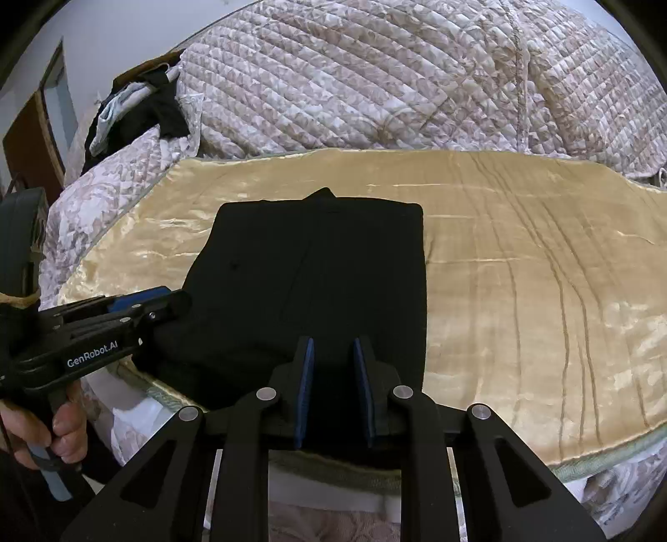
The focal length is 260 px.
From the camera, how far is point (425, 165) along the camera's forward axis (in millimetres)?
332

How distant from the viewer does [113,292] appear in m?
0.240

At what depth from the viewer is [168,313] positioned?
0.148 m

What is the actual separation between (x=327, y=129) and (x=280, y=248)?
1.296 feet

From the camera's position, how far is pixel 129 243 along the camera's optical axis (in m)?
0.329

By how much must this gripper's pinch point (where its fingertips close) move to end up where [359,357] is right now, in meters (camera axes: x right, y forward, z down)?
(0.010, -0.033, -0.007)

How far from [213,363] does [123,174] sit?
0.531 meters

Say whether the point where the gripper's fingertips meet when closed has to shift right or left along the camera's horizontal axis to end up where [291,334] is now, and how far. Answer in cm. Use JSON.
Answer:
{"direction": "left", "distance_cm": 2.3}

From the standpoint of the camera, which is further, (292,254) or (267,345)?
(292,254)

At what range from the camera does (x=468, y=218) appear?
0.216m

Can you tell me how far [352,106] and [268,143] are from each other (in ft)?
0.673

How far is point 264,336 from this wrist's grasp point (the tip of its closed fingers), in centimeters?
4.0

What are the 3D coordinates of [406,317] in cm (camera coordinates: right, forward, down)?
(3.9, 12.8, 1.9)

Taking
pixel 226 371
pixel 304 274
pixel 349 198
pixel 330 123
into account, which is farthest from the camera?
pixel 330 123

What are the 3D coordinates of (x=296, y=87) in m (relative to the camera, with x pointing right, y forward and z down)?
(-0.076, 0.429, -0.411)

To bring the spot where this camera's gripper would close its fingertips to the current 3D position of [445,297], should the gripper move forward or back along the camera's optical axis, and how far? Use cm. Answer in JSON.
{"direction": "forward", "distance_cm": 2.3}

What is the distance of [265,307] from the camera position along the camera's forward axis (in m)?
0.150

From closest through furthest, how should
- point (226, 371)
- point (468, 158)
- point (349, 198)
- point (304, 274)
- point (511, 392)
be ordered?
point (511, 392)
point (226, 371)
point (304, 274)
point (349, 198)
point (468, 158)

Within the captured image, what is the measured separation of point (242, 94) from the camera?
1.495 ft

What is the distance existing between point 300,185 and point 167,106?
0.527 meters

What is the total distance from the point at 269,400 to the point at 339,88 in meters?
0.546

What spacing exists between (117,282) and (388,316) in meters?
0.343

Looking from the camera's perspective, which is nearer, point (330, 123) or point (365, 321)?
point (365, 321)

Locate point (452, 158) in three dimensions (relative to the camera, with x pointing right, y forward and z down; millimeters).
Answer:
(191, 344, -195)

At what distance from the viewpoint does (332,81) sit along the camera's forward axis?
40.9 cm

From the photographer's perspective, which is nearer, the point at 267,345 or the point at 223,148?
the point at 267,345

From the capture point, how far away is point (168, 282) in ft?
0.763
